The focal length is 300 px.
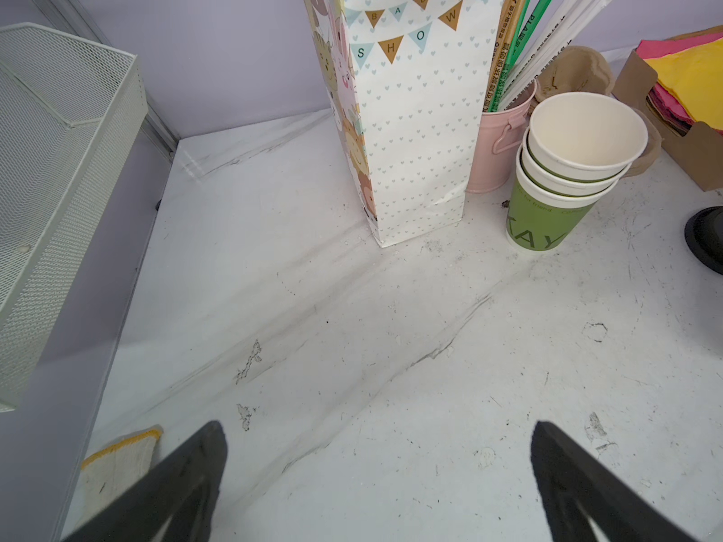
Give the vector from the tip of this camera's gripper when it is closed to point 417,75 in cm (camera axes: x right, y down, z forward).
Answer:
(3.8, -19.0, 13.5)

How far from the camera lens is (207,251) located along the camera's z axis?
17.63 inches

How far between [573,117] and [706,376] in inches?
10.11

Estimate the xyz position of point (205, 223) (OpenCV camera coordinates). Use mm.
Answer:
(-232, -67, 474)

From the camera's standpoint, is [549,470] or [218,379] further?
[218,379]

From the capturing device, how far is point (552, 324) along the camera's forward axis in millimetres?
312

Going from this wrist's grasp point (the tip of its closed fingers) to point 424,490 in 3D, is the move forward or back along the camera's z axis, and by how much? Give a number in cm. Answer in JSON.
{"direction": "forward", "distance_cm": 17.5}

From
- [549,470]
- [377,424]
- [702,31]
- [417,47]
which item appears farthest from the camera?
[702,31]

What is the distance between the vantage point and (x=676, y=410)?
10.10 inches

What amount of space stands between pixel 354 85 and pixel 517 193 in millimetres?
189

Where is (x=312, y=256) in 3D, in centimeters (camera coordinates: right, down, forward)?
(-6.3, -1.8, 40.9)

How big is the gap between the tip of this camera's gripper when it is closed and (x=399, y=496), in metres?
0.23

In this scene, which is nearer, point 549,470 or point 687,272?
point 549,470

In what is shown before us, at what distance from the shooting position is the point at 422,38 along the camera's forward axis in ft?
0.69

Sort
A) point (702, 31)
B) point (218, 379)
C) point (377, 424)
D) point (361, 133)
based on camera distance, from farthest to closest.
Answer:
point (702, 31), point (218, 379), point (377, 424), point (361, 133)

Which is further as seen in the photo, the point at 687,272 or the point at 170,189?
the point at 170,189

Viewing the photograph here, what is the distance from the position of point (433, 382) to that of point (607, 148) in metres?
0.26

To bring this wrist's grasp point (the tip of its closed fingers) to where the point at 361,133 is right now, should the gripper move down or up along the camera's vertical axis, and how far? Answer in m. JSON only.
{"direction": "up", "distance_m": 0.159}

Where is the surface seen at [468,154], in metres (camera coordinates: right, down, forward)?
(0.110, -0.111, 0.303)

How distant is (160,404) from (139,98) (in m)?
0.32

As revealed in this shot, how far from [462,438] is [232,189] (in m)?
0.46

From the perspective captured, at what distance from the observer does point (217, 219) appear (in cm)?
47.4

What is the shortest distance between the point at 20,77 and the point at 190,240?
225mm

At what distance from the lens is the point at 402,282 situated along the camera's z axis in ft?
1.21

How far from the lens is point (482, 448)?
0.27 metres

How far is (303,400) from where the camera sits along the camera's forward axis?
12.83 inches

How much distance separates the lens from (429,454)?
28.1cm
